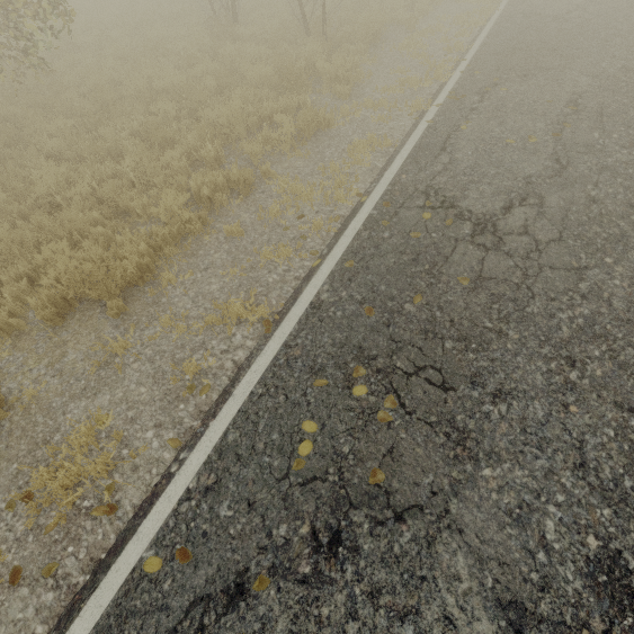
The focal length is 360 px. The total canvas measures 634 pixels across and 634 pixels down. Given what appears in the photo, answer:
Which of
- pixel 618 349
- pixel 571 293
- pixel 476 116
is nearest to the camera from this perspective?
pixel 618 349

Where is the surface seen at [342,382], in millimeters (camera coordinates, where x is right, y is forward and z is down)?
(256, 3729, 677)

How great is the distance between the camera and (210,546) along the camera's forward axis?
9.38 feet

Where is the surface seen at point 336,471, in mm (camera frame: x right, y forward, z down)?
(160, 3174, 1364)

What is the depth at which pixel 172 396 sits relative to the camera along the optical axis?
3902 mm

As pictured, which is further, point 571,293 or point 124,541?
point 571,293

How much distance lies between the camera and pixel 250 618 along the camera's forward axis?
256cm

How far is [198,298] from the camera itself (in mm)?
4803

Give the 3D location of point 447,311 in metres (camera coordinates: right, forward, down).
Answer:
(1.49, 4.22, -0.06)

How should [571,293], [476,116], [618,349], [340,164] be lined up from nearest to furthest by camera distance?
[618,349] → [571,293] → [340,164] → [476,116]

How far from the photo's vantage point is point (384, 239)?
5122 mm

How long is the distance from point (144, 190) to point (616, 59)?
10.6m

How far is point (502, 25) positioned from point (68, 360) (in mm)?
13662

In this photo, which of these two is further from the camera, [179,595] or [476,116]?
[476,116]

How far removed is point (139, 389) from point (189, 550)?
6.05 feet

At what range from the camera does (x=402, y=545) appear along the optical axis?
2799 millimetres

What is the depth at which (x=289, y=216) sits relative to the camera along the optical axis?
584 centimetres

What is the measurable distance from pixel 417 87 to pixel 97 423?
915cm

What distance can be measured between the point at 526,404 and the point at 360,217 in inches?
132

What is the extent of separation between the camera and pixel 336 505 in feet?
9.85

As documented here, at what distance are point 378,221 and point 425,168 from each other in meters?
1.63

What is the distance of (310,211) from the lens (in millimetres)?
5910

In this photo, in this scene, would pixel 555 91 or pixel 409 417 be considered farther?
pixel 555 91
